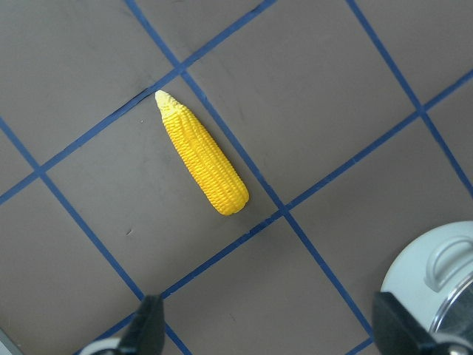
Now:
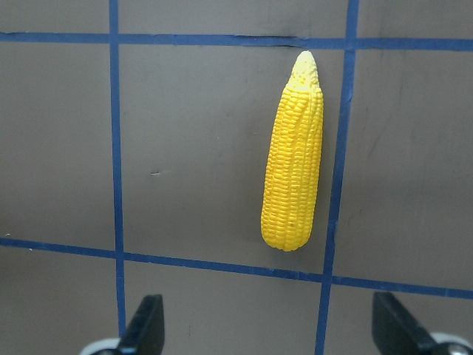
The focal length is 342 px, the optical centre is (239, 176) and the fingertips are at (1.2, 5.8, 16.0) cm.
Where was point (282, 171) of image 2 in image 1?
[198, 165]
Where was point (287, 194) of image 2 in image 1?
[211, 175]
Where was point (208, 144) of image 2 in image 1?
[147, 188]
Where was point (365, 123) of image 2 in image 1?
[225, 104]
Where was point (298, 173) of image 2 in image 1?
[207, 159]
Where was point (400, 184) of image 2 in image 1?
[273, 121]
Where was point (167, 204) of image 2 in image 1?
[152, 245]
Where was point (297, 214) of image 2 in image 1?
[227, 182]
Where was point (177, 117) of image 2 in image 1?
[115, 187]
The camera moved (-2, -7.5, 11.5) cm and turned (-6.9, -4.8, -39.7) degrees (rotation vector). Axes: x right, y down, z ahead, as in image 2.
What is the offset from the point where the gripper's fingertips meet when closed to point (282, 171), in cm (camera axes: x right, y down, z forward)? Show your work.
Match in image 1: (198, 165)
Lens distortion: small
Without the rotation = (198, 165) rotated by (6.9, 4.8, 39.7) degrees = (255, 112)
Disparity in y = 112 - 171 = -59 px
Pixels from centre = 112 - 176 = -64 px
Depth = (focal length · move down - pixels from centre · move ahead) / disparity = (342 · (-7.5) - (-64) · 11.5) / (-59) = (-2565 - (-736)) / (-59) = -1829 / (-59) = 31.0 cm
Right of the camera = (x - centre x) · depth / focal length = (282 - 239) · 31.0 / 342 = 3.9 cm
Down from the camera = (y - centre y) · depth / focal length = (171 - 176) · 31.0 / 342 = -0.5 cm
Offset = (right, down, depth) - fingertips = (3.9, -0.5, 31.0) - (1.2, 5.8, 16.0) = (2.7, -6.3, 15.0) cm
Between the fingers? no
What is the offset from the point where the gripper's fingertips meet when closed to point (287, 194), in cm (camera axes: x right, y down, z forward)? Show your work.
Match in image 1: (211, 175)
Lens distortion: small
Without the rotation = (211, 175) rotated by (6.9, 4.8, 39.7) degrees = (258, 129)
Disparity in y = 129 - 194 = -65 px
Pixels from centre = 129 - 176 = -47 px
Depth = (focal length · move down - pixels from centre · move ahead) / disparity = (342 · (-7.5) - (-47) · 11.5) / (-65) = (-2565 - (-540.5)) / (-65) = -2024.5 / (-65) = 31.1 cm
Right of the camera = (x - centre x) · depth / focal length = (287 - 239) · 31.1 / 342 = 4.4 cm
Down from the camera = (y - centre y) · depth / focal length = (194 - 176) · 31.1 / 342 = 1.6 cm
Offset = (right, down, depth) - fingertips = (4.4, 1.6, 31.1) - (1.2, 5.8, 16.0) = (3.2, -4.2, 15.1) cm
Between the fingers? no
